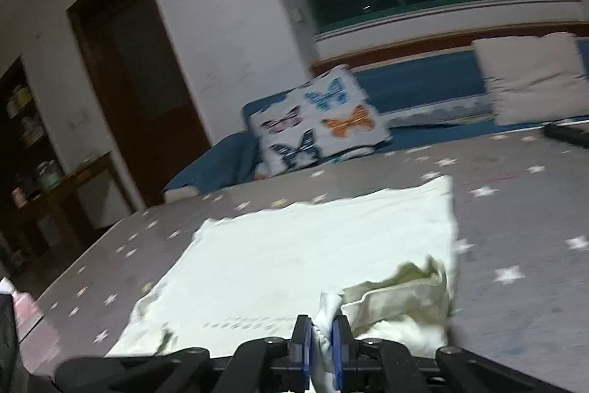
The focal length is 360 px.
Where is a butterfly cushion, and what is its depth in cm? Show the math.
Position in the image: (316, 120)
Endpoints: (261, 157), (368, 102)
Apparent span = sqrt((368 - 261)^2 + (157 - 102)^2) = 120 px
True span ≈ 60.8 cm
Depth = focal length * true span / apparent span = 360 * 60.8 / 120 = 182.4 cm
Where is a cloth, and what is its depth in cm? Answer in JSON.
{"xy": [301, 241], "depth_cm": 44.8}
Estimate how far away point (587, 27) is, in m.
1.525
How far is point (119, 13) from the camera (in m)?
2.046
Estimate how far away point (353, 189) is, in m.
0.539
